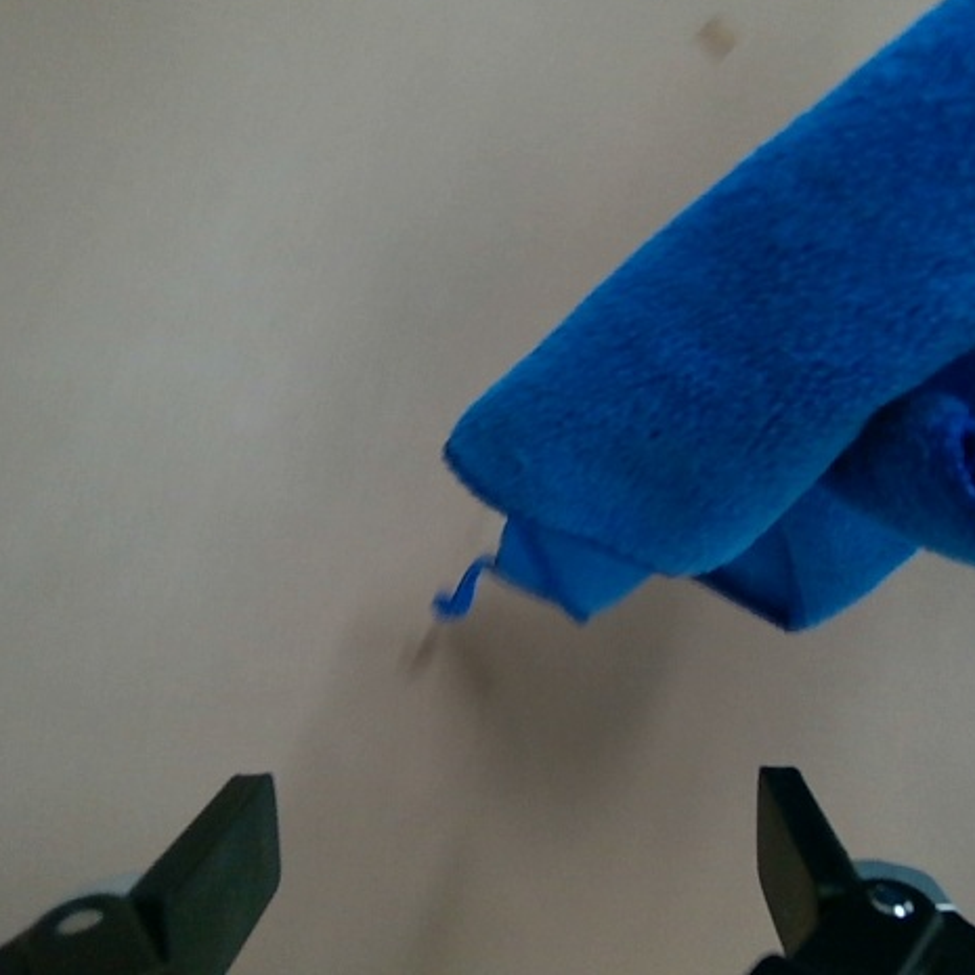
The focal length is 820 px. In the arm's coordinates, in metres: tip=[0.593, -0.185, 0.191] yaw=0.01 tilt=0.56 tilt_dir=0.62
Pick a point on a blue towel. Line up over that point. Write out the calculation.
Blue towel: at (940, 323)
Where the gripper would land: (333, 729)
Gap right in the picture ≈ 0.047 m
Gap up in the picture ≈ 0.080 m
Picture right, in the arm's axes = (cos(yaw), sin(yaw)) = (cos(0.01), sin(0.01)) = (1.000, 0.010)
Picture up, in the arm's axes = (-sin(yaw), cos(yaw)) = (-0.010, 1.000)
Move = gap right * picture right + gap up * picture up = 0.047 * (1.000, 0.010) + 0.080 * (-0.010, 1.000) = (0.046, 0.080) m
Target = tip + move = (0.593, -0.185) + (0.046, 0.080) = (0.639, -0.105) m
Length of the move = sqrt(0.046^2 + 0.080^2) = 0.092 m
Lined up already (within 0.02 m)? 0.092 >= 0.02, so no
